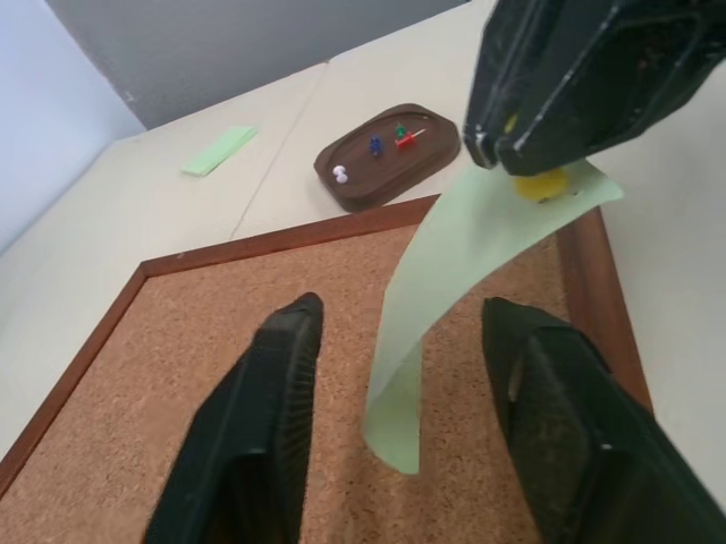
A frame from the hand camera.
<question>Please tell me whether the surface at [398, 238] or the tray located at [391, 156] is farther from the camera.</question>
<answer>tray located at [391, 156]</answer>
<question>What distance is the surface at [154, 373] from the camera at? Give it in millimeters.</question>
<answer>228</answer>
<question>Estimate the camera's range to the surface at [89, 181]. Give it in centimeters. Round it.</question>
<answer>63</answer>
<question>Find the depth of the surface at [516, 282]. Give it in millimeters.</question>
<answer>174</answer>
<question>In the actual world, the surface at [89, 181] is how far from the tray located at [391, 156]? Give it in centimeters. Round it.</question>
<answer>54</answer>
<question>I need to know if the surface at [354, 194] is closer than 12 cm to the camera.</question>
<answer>no</answer>
